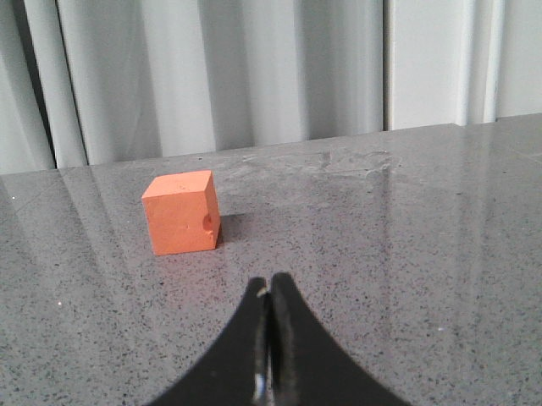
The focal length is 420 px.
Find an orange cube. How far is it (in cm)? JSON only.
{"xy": [179, 200], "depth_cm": 38.5}
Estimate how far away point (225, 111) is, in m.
0.724
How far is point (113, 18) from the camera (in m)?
0.659
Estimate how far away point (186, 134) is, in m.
0.737
